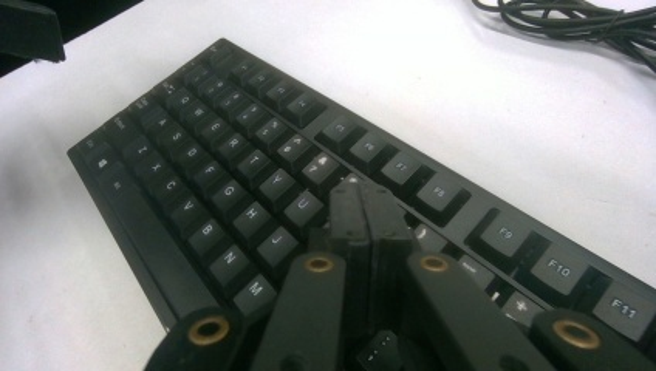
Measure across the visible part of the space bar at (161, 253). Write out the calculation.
Actual span ≈ 1.7 cm
Edges: (144, 266), (176, 244)
Span in the image = √((176 - 144)² + (266 - 244)²) = 39 px
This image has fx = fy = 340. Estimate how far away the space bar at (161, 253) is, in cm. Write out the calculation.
Distance = focal length · actual span / span in the image = 340 · 1.7 / 39 = 14.8 cm
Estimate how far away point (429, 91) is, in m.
0.197
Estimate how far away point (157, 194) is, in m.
0.167
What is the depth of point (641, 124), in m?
0.158
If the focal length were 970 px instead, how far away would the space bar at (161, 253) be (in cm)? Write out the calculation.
Distance = focal length · actual span / span in the image = 970 · 1.7 / 39 = 42.3 cm
